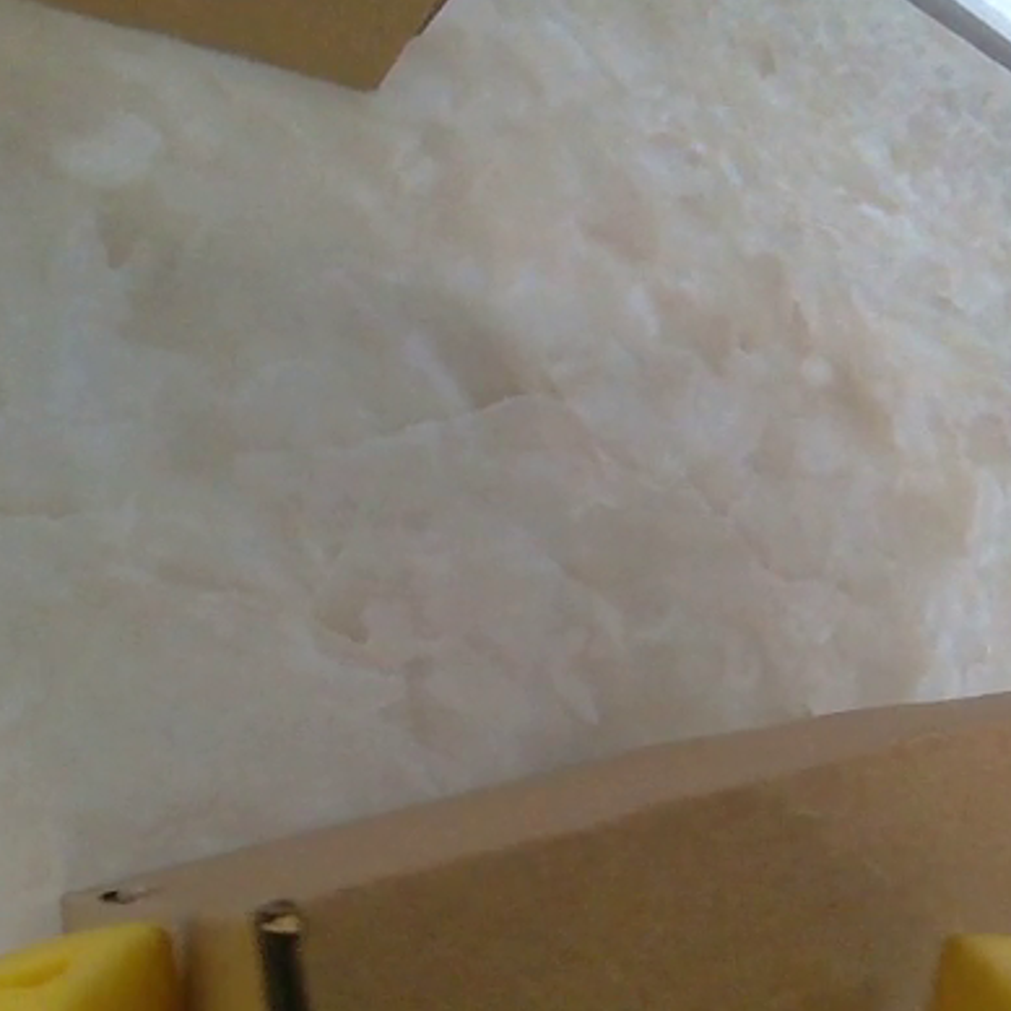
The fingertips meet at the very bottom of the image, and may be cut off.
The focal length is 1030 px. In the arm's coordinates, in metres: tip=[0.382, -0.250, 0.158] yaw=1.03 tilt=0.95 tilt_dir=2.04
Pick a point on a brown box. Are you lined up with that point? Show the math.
Brown box: at (609, 991)
Spot straight below the gripper: (558, 982)
Error right in the image ≈ -0.002 m
Error up in the image ≈ 0.000 m
Image right, in the arm's axes = (cos(yaw), sin(yaw)) = (cos(1.03), sin(1.03)) = (0.515, 0.857)
Image up, in the arm's axes = (-sin(yaw), cos(yaw)) = (-0.857, 0.515)
Move = error right × image right + error up × image up = -0.002 × (0.515, 0.857) + 0.000 × (-0.857, 0.515) = (-0.001, -0.002) m
New position = tip + move = (0.382, -0.250) + (-0.001, -0.002) = (0.381, -0.252) m
Distance to move = √((-0.001)² + (-0.002)²) = 0.002 m
Lined up (within 0.02 m)? 0.002 < 0.02, so yes
